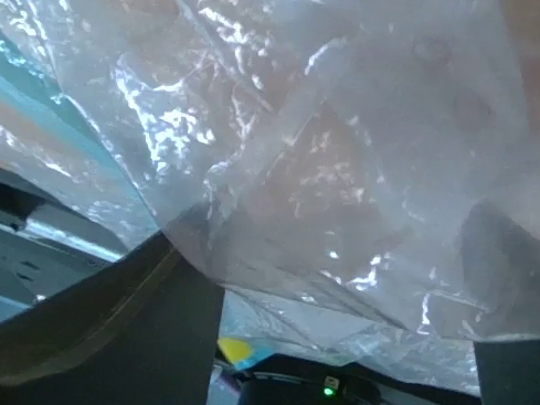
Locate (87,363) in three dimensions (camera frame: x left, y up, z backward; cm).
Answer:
(1.8, -1.6, -7.6)

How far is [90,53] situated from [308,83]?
46 mm

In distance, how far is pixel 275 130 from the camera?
14.0 centimetres

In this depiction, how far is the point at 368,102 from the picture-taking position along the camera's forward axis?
0.449ft

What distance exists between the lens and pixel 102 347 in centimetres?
8.1

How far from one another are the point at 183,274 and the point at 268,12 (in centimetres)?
5.2

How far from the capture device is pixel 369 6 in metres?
0.128

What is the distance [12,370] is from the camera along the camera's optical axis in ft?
0.220

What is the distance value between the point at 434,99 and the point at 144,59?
59 millimetres

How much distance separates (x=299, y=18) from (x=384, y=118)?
0.026 metres

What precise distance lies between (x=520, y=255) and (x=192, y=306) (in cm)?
5.3

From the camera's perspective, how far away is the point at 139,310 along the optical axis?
93mm

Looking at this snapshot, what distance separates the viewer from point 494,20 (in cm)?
12.6

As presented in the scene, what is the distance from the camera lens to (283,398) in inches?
12.83

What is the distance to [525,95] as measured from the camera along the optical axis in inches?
5.37

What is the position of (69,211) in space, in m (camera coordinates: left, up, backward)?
(0.078, -0.003, -0.291)

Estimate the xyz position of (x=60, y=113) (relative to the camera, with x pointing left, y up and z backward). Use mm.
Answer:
(53, 23, -185)
